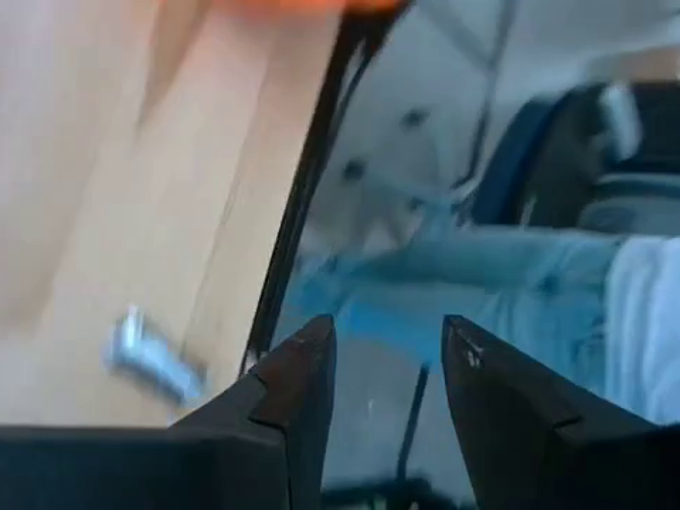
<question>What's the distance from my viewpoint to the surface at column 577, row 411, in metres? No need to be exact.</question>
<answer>0.06 m.</answer>
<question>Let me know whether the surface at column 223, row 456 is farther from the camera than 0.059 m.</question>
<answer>No.</answer>
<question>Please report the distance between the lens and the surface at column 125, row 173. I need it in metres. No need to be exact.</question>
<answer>0.29 m.</answer>
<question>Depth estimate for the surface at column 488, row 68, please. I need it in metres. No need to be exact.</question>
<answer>2.20 m.</answer>
